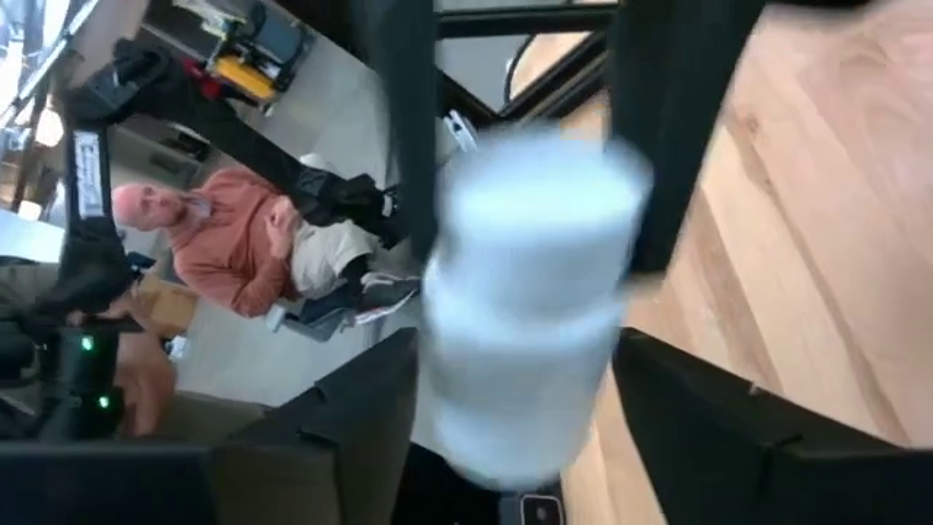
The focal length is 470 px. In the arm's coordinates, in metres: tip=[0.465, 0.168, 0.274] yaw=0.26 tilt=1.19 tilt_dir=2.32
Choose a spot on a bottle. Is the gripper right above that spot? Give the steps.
Bottle: pixel (543, 196)
Going straight down, the gripper lands at: (864, 483)
Error right in the image ~ 0.036 m (measured parallel to the ground, though from here the point appears left of the landing spot)
Error up in the image ~ 0.003 m
Image right, in the arm's axes = (cos(yaw), sin(yaw)) = (cos(0.26), sin(0.26)) = (0.966, 0.257)
Image up, in the arm's axes = (-sin(yaw), cos(yaw)) = (-0.257, 0.966)
Move = error right * image right + error up * image up = 0.036 * (0.966, 0.257) + 0.003 * (-0.257, 0.966) = (0.034, 0.012) m
Target = tip + move = (0.465, 0.168) + (0.034, 0.012) = (0.499, 0.180) m
Distance to move = sqrt(0.034**2 + 0.012**2) = 0.036 m
Lined up (within 0.02 m)? 0.036 >= 0.02, so no
